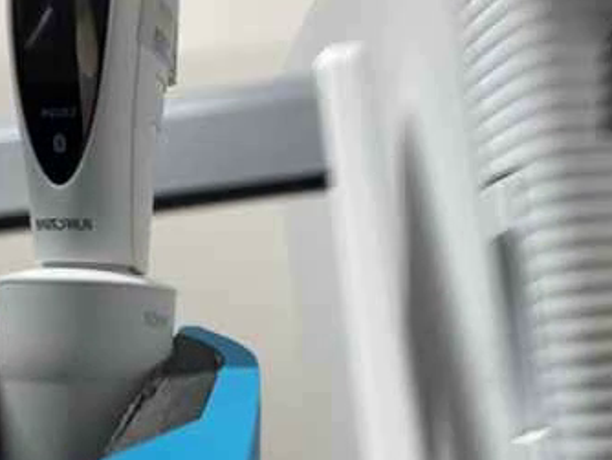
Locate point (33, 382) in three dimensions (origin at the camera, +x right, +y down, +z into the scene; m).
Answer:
(-0.037, 0.021, 0.110)

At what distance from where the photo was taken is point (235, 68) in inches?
40.62

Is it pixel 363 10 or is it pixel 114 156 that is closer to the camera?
pixel 114 156

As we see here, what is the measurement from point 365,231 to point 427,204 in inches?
1.67

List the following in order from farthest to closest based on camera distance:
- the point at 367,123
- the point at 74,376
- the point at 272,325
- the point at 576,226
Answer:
the point at 272,325 → the point at 367,123 → the point at 576,226 → the point at 74,376

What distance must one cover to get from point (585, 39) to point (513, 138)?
38 mm

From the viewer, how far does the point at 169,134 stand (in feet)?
1.14

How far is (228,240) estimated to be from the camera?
951 mm

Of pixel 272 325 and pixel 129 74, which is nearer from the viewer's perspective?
pixel 129 74

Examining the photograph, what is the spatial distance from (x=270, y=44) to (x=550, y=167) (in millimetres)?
810

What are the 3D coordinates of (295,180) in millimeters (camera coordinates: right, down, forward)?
(-4, -21, 337)

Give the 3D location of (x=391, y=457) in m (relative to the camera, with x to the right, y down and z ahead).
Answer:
(0.030, 0.079, 0.273)

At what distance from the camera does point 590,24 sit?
0.27 m

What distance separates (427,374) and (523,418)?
0.08m

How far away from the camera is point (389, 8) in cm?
37.8

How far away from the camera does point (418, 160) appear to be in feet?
1.14

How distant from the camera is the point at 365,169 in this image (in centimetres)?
32.4

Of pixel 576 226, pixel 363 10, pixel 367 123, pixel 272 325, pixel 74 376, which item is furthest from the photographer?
pixel 272 325

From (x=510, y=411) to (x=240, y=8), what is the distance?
2.793 ft

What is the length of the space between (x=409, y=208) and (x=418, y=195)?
1.2 cm

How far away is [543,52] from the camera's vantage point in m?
0.26

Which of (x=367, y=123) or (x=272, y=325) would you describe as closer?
(x=367, y=123)

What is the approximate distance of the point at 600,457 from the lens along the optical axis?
24.6 cm
